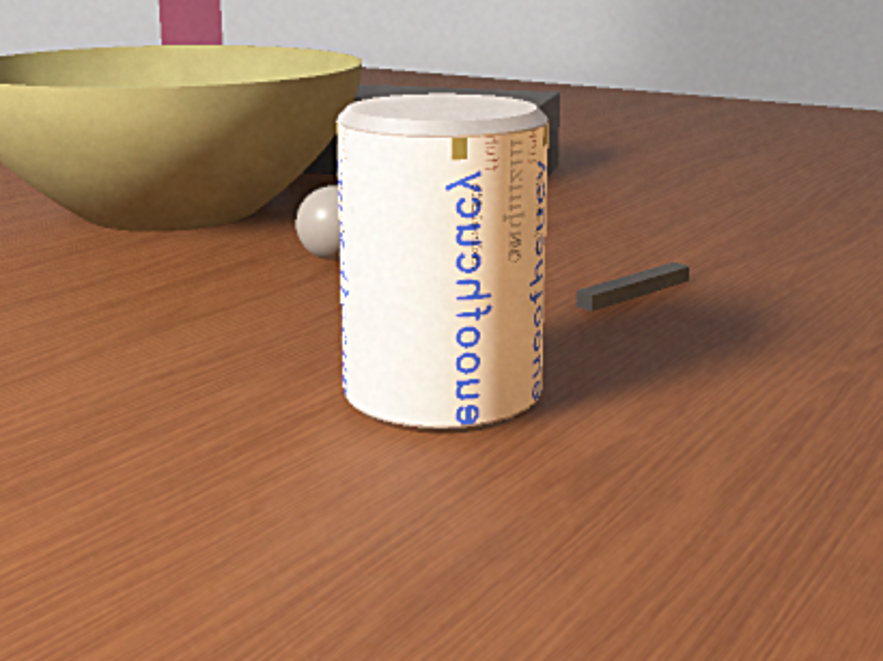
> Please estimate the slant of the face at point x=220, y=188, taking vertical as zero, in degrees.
Approximately 45°.
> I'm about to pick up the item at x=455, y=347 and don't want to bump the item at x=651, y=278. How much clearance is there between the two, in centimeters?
Approximately 8.5 centimeters.
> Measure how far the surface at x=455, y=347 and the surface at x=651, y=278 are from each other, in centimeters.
Approximately 19.3 centimeters.
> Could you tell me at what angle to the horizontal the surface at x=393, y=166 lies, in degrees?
Approximately 90°.
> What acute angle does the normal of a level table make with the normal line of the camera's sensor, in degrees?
Approximately 70°.
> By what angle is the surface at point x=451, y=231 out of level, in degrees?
Approximately 90°.
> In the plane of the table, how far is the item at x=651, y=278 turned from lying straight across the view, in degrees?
Approximately 41°.
